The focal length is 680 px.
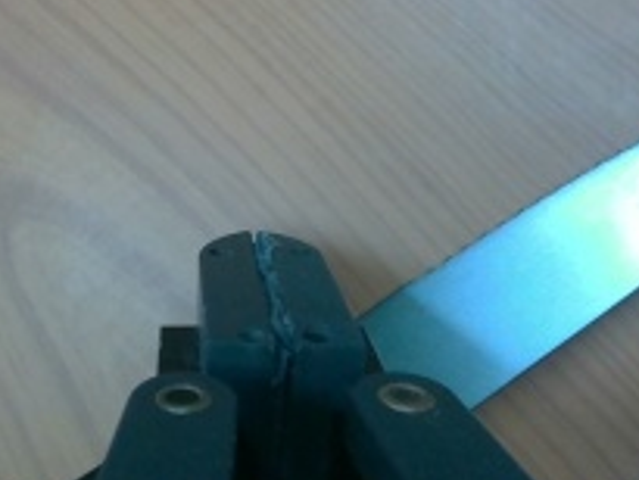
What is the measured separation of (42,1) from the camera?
133 mm

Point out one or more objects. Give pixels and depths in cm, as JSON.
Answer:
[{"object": "knife blade", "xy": [628, 210], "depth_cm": 8.6}]

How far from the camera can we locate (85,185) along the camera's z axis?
12.4cm

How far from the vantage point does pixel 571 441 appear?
10.0 cm

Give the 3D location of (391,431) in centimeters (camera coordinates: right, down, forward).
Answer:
(0.6, 1.8, 6.5)

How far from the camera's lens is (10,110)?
0.428ft

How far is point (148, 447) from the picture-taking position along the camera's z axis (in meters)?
0.06

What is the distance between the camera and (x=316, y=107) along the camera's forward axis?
0.12 metres

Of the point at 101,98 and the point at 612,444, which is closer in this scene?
the point at 612,444

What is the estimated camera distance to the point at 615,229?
8.6cm

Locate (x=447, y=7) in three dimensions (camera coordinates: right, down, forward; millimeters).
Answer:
(20, -37, 114)

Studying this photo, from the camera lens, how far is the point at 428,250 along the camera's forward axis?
106mm

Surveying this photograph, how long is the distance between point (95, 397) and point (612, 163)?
0.290ft

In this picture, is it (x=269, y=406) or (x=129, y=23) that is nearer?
(x=269, y=406)

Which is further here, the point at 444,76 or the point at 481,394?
the point at 444,76

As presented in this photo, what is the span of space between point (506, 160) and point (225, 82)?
0.05 metres
